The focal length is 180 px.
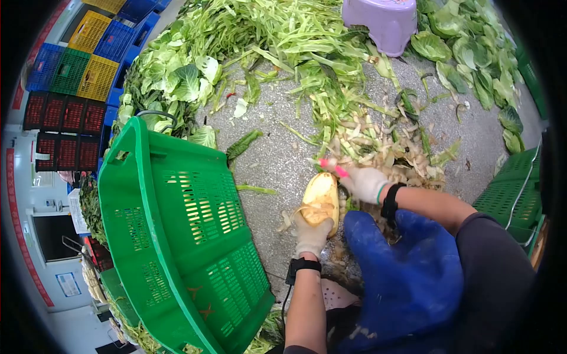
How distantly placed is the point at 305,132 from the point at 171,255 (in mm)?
474

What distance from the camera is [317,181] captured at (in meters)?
0.46

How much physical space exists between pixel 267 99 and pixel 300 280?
1.791 feet

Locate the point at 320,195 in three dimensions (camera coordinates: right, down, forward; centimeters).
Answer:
(10.7, 5.6, 44.7)

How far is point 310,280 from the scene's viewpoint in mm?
327

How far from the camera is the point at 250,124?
60.2 centimetres

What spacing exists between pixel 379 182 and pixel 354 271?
0.30 metres

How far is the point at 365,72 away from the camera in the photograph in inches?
18.13

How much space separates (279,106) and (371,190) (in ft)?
1.26

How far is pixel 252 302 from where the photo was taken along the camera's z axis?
0.41 m

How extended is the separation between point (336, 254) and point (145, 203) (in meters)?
0.51

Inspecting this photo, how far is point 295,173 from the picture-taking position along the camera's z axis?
0.54 m

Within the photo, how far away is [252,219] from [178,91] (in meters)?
0.64

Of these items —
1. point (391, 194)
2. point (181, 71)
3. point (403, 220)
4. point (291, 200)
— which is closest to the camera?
point (403, 220)

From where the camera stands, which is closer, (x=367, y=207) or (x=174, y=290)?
(x=174, y=290)

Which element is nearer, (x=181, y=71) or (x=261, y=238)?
(x=261, y=238)

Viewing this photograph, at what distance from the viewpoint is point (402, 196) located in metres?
0.31

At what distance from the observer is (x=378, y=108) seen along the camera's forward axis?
0.45 m

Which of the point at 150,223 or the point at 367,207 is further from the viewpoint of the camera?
the point at 367,207

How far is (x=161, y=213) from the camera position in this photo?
0.28 meters

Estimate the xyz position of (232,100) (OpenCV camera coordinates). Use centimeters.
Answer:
(-17.2, -27.8, 63.4)

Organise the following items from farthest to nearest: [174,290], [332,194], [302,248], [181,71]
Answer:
[181,71]
[332,194]
[302,248]
[174,290]

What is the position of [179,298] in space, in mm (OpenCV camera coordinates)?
(-176, 226, 232)
